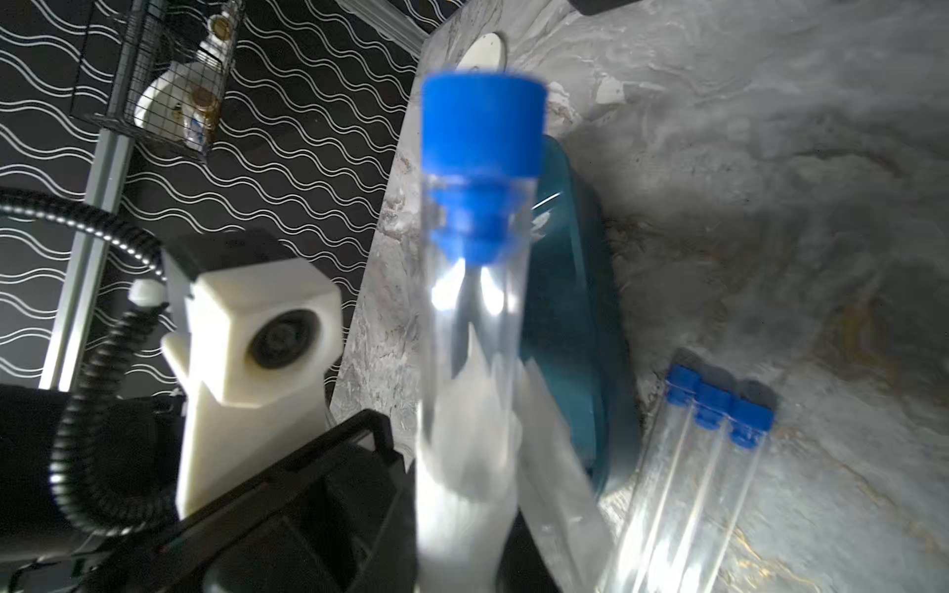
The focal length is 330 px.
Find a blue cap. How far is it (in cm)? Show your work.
Pixel: (753, 418)
Endpoints: (741, 446), (755, 404)
Span in the image = √((755 - 741)² + (446 - 404)²) = 44 px
Physical span ≈ 2.0 cm
Distance from the camera = focal length × physical span / span in the image = 330 × 2.0 / 44 = 15.0 cm
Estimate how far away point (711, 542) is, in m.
0.170
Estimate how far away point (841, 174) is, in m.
0.158
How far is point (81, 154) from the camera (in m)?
0.470
